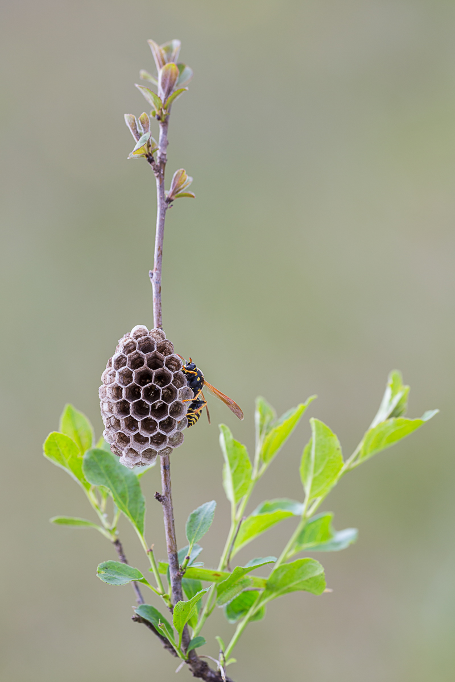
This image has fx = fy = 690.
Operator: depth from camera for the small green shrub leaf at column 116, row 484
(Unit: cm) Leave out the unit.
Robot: 18.7
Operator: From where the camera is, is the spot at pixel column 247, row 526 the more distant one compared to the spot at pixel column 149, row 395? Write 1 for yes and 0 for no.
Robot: 1
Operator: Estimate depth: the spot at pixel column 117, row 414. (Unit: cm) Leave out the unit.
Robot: 16.9
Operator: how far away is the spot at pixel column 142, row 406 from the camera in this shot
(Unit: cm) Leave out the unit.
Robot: 17.0
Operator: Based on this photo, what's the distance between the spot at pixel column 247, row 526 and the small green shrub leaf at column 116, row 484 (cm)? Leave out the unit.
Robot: 4.4
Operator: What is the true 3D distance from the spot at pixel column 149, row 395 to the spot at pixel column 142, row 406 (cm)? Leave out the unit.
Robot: 0.3
